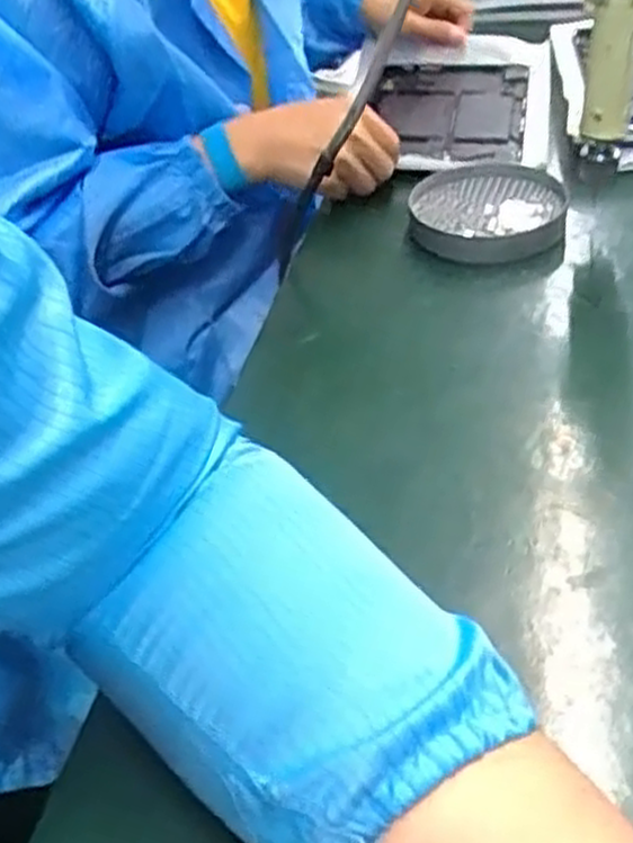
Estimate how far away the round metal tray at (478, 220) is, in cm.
64.7
